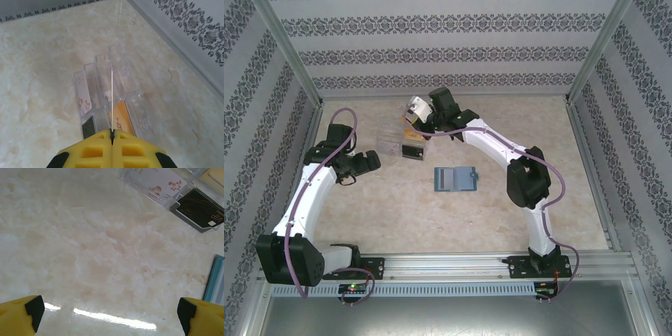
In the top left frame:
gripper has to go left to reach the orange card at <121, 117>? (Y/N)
N.
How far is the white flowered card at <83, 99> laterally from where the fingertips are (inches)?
2 inches left.
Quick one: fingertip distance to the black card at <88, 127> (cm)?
16 centimeters.
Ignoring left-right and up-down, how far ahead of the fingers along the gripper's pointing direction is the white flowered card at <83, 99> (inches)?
7 inches.
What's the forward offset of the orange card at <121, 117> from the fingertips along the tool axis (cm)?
10 centimeters.
